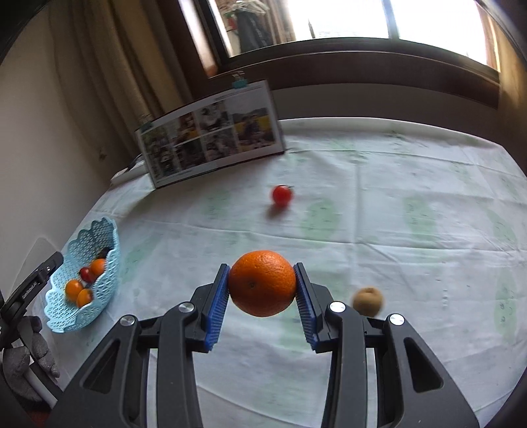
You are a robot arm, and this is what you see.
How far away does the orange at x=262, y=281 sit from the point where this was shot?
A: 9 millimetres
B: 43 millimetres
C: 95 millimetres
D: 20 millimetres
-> C: 95 millimetres
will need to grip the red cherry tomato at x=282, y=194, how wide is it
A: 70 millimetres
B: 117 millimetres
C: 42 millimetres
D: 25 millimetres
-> D: 25 millimetres
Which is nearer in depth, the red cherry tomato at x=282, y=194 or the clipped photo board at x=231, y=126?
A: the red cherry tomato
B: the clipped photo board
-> A: the red cherry tomato
